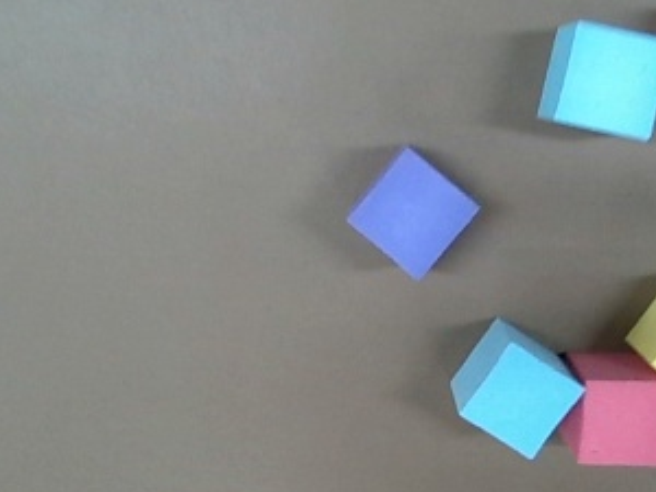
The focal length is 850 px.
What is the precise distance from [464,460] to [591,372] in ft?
0.398

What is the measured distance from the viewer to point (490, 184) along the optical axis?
0.582 meters

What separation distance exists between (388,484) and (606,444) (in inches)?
6.51

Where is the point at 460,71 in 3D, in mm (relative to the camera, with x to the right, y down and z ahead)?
(90, -118, 570)

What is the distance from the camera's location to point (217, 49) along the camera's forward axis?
0.577m

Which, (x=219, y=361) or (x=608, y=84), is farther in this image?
(x=219, y=361)

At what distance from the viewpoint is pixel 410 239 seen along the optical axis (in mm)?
530

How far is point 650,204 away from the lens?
57.8 centimetres

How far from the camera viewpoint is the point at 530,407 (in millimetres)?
543

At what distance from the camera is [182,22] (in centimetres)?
57.5

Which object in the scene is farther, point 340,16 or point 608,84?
point 340,16

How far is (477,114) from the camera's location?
574mm

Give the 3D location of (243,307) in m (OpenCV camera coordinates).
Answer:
(-0.059, 0.044, 0.606)

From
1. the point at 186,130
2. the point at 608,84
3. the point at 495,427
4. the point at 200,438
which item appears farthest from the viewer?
the point at 200,438

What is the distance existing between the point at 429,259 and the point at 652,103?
16.6 cm

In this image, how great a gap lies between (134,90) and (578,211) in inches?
12.41

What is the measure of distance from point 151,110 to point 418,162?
0.626 ft

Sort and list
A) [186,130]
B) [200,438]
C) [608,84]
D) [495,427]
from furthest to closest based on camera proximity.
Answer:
[200,438]
[186,130]
[495,427]
[608,84]

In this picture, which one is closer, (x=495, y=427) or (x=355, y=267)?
(x=495, y=427)

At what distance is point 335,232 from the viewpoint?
59.4cm

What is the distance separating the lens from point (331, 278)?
1.967ft

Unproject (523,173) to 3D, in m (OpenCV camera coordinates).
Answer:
(0.135, -0.050, 0.580)

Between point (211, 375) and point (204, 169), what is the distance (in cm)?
14.8
